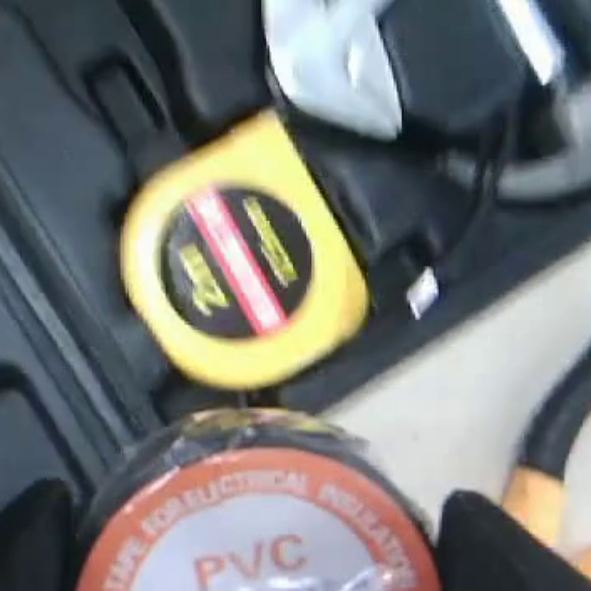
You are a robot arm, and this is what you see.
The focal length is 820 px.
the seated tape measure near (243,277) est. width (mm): 56
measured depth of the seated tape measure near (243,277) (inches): 8.2
